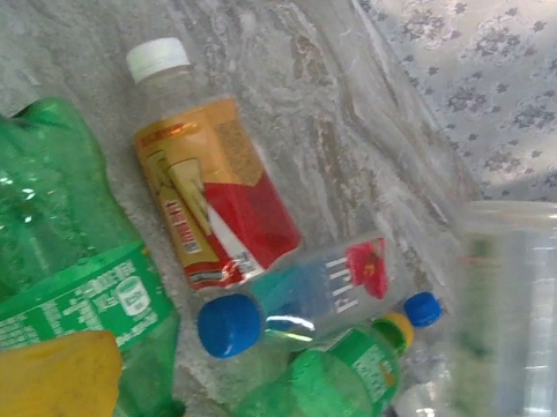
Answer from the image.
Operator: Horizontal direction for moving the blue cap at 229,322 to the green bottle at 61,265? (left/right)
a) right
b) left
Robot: b
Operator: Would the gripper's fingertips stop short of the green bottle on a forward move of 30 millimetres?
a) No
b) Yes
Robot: b
